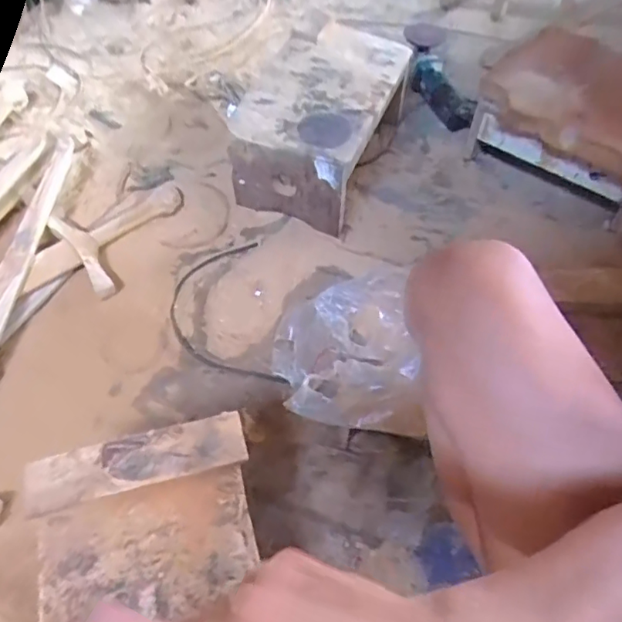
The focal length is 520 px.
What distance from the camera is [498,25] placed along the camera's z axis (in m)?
1.288

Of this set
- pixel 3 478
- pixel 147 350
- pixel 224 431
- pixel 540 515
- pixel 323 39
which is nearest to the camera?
pixel 540 515

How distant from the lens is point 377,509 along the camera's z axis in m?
0.713

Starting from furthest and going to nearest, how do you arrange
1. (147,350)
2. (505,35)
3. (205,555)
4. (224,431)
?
(505,35) > (147,350) > (224,431) > (205,555)

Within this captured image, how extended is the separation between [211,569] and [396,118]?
98.9 cm

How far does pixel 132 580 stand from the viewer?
0.517 meters

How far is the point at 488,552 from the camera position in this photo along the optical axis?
1.306 ft

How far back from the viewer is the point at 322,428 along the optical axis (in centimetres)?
76.0

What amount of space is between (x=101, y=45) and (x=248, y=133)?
0.747 m

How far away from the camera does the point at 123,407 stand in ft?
2.611

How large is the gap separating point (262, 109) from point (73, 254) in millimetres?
415

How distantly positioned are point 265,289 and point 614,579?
2.358ft

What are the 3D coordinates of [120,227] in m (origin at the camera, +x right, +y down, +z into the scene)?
(-0.346, -0.152, 0.944)

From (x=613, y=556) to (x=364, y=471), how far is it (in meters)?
0.508

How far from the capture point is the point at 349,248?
0.971m

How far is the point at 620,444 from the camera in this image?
1.165 ft

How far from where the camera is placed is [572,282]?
867 mm

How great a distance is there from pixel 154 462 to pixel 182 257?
488 mm

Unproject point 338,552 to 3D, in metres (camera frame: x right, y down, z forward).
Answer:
(0.036, 0.316, 0.678)

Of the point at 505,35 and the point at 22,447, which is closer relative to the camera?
the point at 22,447

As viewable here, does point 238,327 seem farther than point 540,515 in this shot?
Yes

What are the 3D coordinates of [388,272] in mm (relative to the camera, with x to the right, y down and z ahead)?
(132, -65, 882)

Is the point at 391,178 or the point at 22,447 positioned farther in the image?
the point at 391,178
